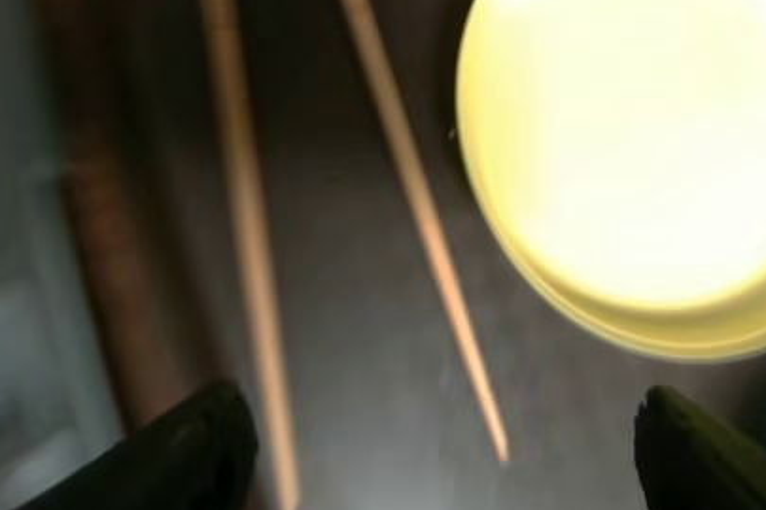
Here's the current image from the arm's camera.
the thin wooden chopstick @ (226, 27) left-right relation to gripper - left
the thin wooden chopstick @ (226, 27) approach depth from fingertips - 15.2 centimetres
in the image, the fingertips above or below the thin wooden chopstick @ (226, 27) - below
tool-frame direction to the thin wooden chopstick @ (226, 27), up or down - up
